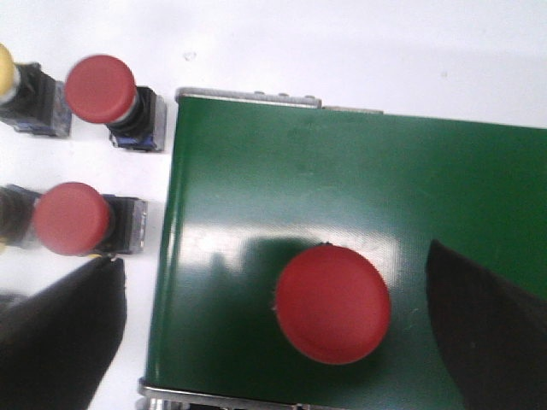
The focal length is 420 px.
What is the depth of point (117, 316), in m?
0.093
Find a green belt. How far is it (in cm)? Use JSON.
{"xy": [343, 172], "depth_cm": 22.0}
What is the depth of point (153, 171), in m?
0.295
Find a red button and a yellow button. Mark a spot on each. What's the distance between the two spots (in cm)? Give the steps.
Red button: pixel (333, 302), depth ≈ 13.0 cm
Yellow button: pixel (4, 73), depth ≈ 22.9 cm
Gap in the image plane ≈ 19.1 cm
Depth gap = 22.9 - 13.0 = 9.9 cm
Total distance = √(gap in the image plane² + depth gap²) = √(19.1² + 9.9²) = 21.5 cm
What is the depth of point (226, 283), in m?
0.214
